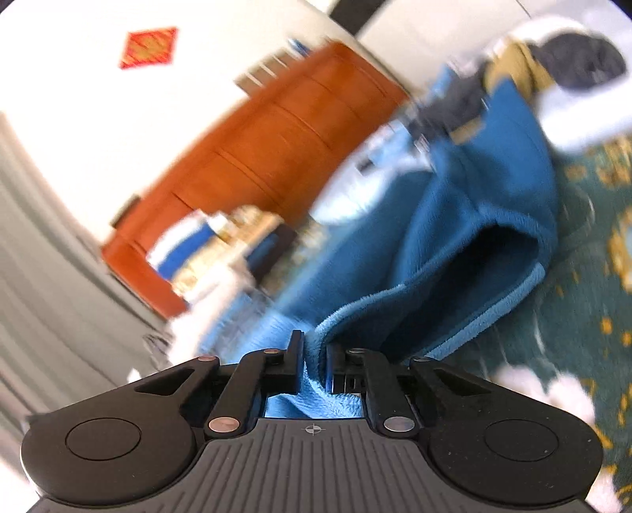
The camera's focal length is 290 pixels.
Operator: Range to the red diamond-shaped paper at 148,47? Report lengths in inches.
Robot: 46.6 in
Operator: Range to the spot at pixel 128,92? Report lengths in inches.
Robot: 46.4 in
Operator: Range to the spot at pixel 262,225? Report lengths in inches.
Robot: 39.6 in
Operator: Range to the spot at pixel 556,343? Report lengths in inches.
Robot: 5.6 in
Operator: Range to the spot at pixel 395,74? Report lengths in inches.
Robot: 64.2 in
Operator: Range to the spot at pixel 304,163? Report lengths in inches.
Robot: 51.2 in
